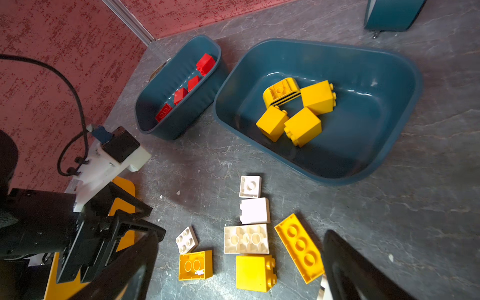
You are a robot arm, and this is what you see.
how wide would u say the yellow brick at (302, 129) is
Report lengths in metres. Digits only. 0.045
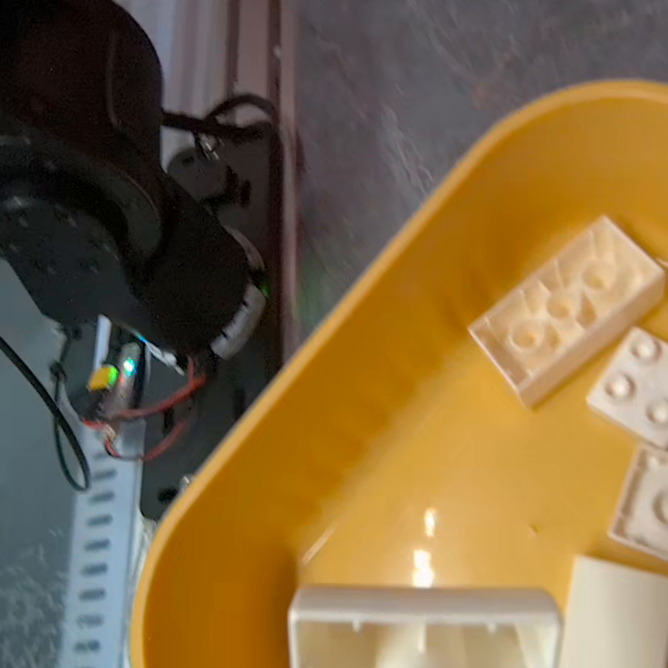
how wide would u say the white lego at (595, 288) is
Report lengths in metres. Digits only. 0.036
